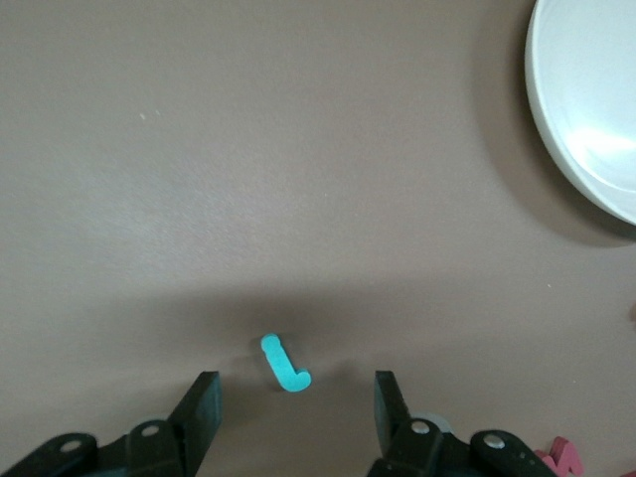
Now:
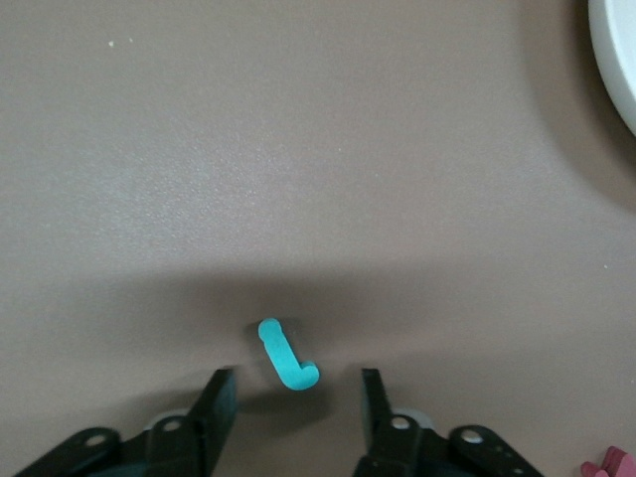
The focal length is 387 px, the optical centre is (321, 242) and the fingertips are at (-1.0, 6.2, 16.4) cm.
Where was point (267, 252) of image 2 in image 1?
[268, 280]
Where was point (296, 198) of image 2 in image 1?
[291, 235]
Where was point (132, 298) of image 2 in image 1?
[138, 316]
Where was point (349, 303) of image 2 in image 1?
[337, 319]
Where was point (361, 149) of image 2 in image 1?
[343, 194]
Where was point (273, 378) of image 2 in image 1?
[272, 382]
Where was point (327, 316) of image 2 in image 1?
[318, 331]
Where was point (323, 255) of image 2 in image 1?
[314, 281]
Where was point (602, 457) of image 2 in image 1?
[550, 445]
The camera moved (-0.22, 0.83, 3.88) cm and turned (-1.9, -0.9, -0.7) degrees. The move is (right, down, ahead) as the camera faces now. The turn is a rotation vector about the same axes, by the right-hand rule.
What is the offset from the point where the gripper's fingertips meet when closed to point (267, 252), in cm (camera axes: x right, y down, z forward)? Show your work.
Same point in image 1: (268, 280)
Lens distortion: small
Corrected for the turn = (268, 280) rotated by (1.9, 0.9, 0.7) degrees = (274, 266)
Shift in y = 266 − 252 = 14 px
Pixels from centre = 266 − 242 = 24 px
Depth = (focal length × move down − pixels from centre × move ahead) ÷ shift = (387 × 0.83 − 24 × 3.88) ÷ 14 = (321.21 − 93.12) ÷ 14 = 228.09 ÷ 14 = 16.3 cm
Right of the camera = (x − centre x) × depth ÷ focal length = (267 − 321) × 16.3 ÷ 387 = -2.3 cm
Down from the camera = (y − centre y) × depth ÷ focal length = (252 − 242) × 16.3 ÷ 387 = 0.4 cm
Offset = (right, down, depth) − fingertips = (-2.3, 0.4, 16.3) − (-1.0, 6.2, 16.4) = (-1.3, -5.8, -0.1) cm
Is that point where the fingertips would close? no
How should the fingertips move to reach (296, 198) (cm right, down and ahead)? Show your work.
Same point in image 1: (291, 235)
Lens distortion: small
Corrected for the turn = (291, 235) rotated by (1.9, 0.9, 0.7) degrees = (297, 222)
Shift in y = 222 − 198 = 24 px
Pixels from centre = 222 − 242 = -20 px
Depth = (focal length × move down − pixels from centre × move ahead) ÷ shift = (387 × 0.83 − (-20) × 3.88) ÷ 24 = (321.21 − (-77.6)) ÷ 24 = 398.81 ÷ 24 = 16.6 cm
Right of the camera = (x − centre x) × depth ÷ focal length = (296 − 321) × 16.6 ÷ 387 = -1.1 cm
Down from the camera = (y − centre y) × depth ÷ focal length = (198 − 242) × 16.6 ÷ 387 = -1.9 cm
Offset = (right, down, depth) − fingertips = (-1.1, -1.9, 16.6) − (-1.0, 6.2, 16.4) = (-0.1, -8.1, 0.2) cm
Is that point where the fingertips would close? no
